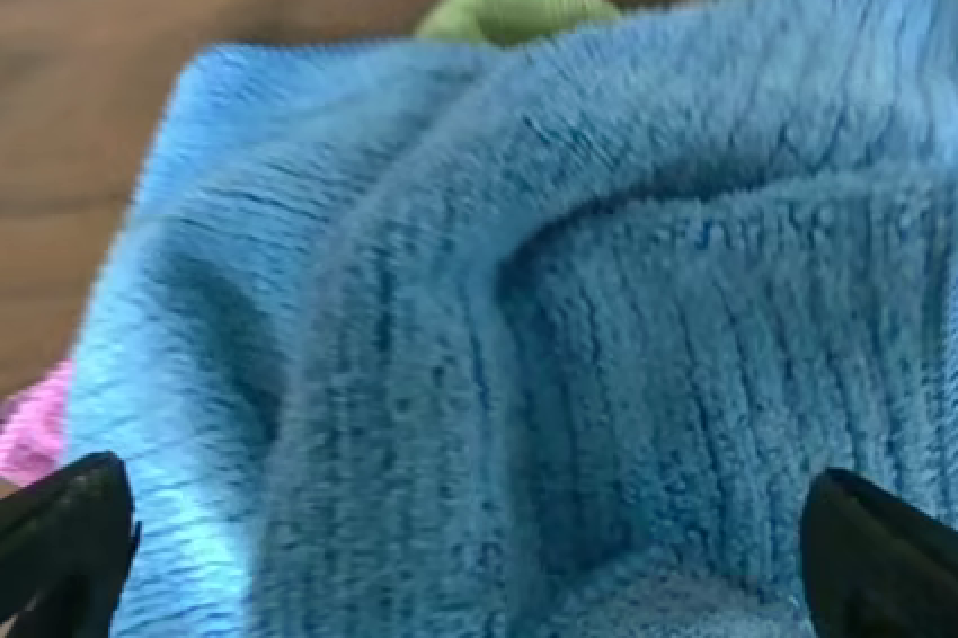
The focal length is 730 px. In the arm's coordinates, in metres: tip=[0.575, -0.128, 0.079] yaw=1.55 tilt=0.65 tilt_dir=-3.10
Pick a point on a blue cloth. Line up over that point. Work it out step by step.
Blue cloth: at (611, 271)
Spot straight below the gripper: (478, 477)
Gap right in the picture ≈ 0.025 m
Gap up in the picture ≈ 0.039 m
Picture right, in the arm's axes = (cos(yaw), sin(yaw)) = (cos(1.55), sin(1.55)) = (0.021, 1.000)
Picture up, in the arm's axes = (-sin(yaw), cos(yaw)) = (-1.000, 0.021)
Move = gap right × picture right + gap up × picture up = 0.025 × (0.021, 1.000) + 0.039 × (-1.000, 0.021) = (-0.038, 0.026) m
New position = tip + move = (0.575, -0.128) + (-0.038, 0.026) = (0.537, -0.102) m
Length of the move = √((-0.038)² + 0.026²) = 0.046 m
Lined up before the move (within 0.02 m)? 0.046 ≥ 0.02, so no
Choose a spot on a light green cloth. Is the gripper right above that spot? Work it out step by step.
Light green cloth: at (517, 1)
Spot straight below the gripper: (478, 477)
Gap right in the picture ≈ 0.011 m
Gap up in the picture ≈ 0.116 m
Picture right, in the arm's axes = (cos(yaw), sin(yaw)) = (cos(1.55), sin(1.55)) = (0.021, 1.000)
Picture up, in the arm's axes = (-sin(yaw), cos(yaw)) = (-1.000, 0.021)
Move = gap right × picture right + gap up × picture up = 0.011 × (0.021, 1.000) + 0.116 × (-1.000, 0.021) = (-0.116, 0.013) m
New position = tip + move = (0.575, -0.128) + (-0.116, 0.013) = (0.459, -0.115) m
Length of the move = √((-0.116)² + 0.013²) = 0.117 m
Lined up (within 0.02 m)? 0.117 ≥ 0.02, so no
